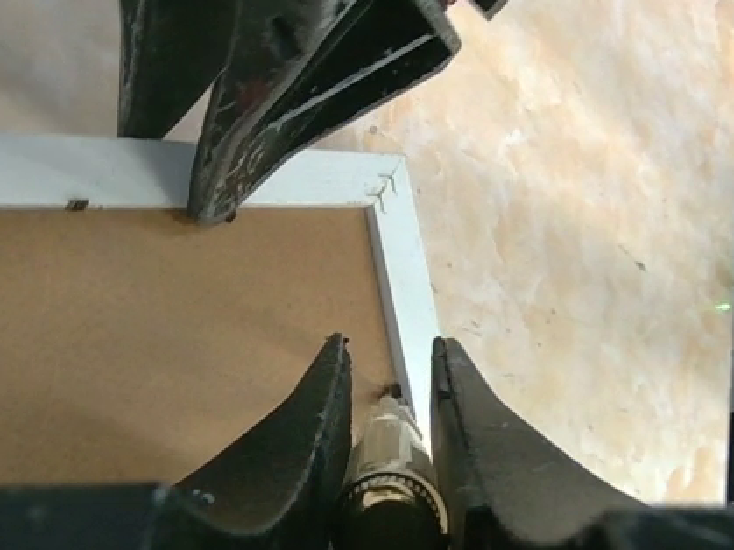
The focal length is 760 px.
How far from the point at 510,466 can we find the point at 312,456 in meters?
0.023

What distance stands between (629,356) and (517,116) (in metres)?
0.121

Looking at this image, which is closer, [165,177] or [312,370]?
[312,370]

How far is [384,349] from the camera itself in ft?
0.770

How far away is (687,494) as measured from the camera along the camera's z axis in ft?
1.139

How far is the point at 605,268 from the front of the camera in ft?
1.142

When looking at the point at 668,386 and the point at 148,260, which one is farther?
the point at 668,386

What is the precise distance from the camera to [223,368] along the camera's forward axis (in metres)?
0.202

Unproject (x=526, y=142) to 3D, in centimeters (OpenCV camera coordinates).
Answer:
(7.1, -5.9, 33.4)

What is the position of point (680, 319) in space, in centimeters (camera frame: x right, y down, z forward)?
(15.9, 2.3, 37.6)

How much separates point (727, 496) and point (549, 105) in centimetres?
21.1

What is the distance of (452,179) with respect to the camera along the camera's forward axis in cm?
30.0

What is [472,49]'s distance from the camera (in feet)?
1.065

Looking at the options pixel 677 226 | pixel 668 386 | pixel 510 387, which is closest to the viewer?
pixel 510 387

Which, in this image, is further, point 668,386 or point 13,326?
point 668,386

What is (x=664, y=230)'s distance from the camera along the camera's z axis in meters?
0.387

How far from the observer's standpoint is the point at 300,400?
113mm

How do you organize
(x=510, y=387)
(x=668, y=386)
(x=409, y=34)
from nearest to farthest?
(x=409, y=34)
(x=510, y=387)
(x=668, y=386)

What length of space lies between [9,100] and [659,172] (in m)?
0.317

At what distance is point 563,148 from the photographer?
0.349 m

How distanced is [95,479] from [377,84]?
0.377 feet

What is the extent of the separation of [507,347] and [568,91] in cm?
14.1

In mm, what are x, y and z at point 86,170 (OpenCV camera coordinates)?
(-68, -25, 187)
